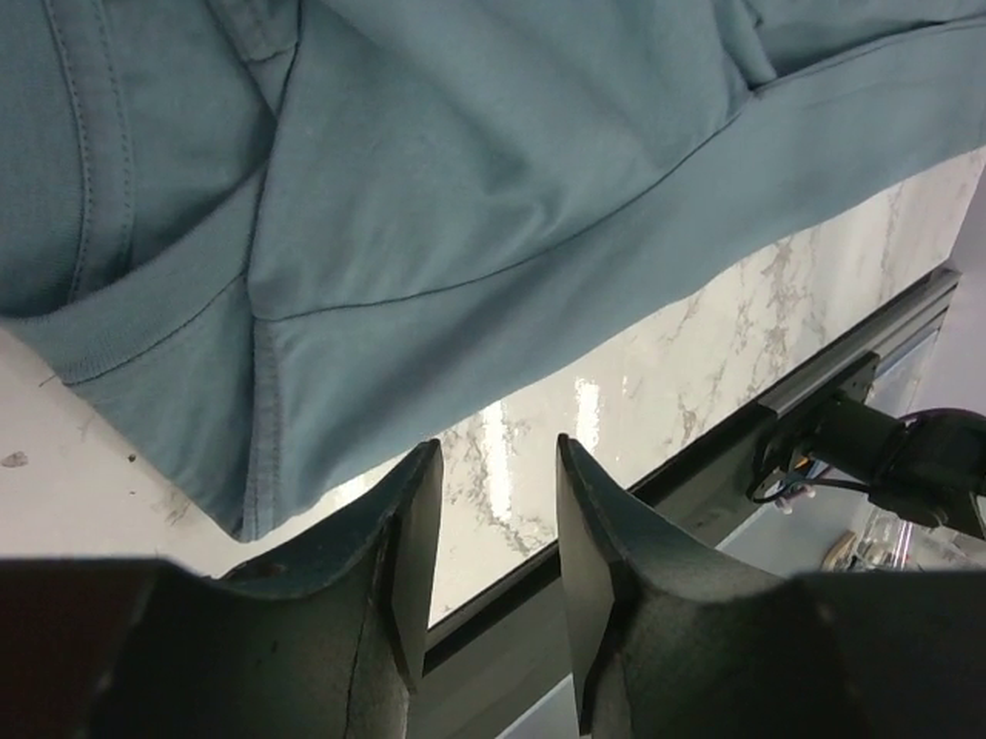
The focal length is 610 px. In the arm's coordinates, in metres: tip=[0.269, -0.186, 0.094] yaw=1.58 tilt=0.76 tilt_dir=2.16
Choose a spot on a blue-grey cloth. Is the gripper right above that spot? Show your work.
Blue-grey cloth: pixel (305, 227)
Spot straight below the gripper: (354, 343)
Gap right in the image ~ -0.010 m
Gap up in the image ~ 0.041 m
Image right, in the arm's axes = (cos(yaw), sin(yaw)) = (cos(1.58), sin(1.58)) = (-0.009, 1.000)
Image up, in the arm's axes = (-sin(yaw), cos(yaw)) = (-1.000, -0.009)
Move = gap right * image right + gap up * image up = -0.010 * (-0.009, 1.000) + 0.041 * (-1.000, -0.009) = (-0.041, -0.010) m
New position = tip + move = (0.269, -0.186) + (-0.041, -0.010) = (0.228, -0.196) m
Distance to move = sqrt((-0.041)**2 + (-0.010)**2) = 0.042 m
Lined up (within 0.02 m)? 0.042 >= 0.02, so no
